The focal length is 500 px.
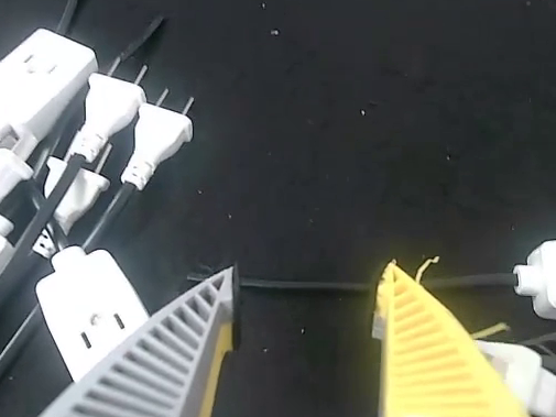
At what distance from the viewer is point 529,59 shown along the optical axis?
0.899 feet

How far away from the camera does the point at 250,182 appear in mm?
231

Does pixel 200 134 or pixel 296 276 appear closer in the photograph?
pixel 296 276

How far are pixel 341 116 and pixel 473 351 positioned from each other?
17.3 cm

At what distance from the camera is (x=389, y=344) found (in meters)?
0.102

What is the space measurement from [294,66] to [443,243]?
122mm

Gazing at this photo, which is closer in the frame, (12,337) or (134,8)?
(12,337)

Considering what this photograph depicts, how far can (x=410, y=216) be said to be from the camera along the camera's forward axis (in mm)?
225

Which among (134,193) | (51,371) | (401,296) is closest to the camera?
(401,296)

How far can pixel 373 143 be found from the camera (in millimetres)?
244

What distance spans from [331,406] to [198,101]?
0.516 ft

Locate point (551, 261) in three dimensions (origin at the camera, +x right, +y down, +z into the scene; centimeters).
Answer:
(10.7, 2.1, 19.4)

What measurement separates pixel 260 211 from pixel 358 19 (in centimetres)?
13.8

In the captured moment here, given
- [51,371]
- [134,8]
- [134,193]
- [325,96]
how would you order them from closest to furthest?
[51,371] → [134,193] → [325,96] → [134,8]

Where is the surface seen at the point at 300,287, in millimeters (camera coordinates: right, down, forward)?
(9, 33, 206)

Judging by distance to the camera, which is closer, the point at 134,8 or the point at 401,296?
the point at 401,296

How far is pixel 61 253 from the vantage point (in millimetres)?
191

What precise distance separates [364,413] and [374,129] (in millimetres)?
133

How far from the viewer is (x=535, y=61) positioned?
0.274 metres

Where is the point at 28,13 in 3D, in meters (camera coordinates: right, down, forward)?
(-0.139, -0.109, 0.285)

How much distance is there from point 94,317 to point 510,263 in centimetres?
16.9

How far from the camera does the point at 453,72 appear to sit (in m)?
0.269

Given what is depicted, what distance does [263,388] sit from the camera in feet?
0.613
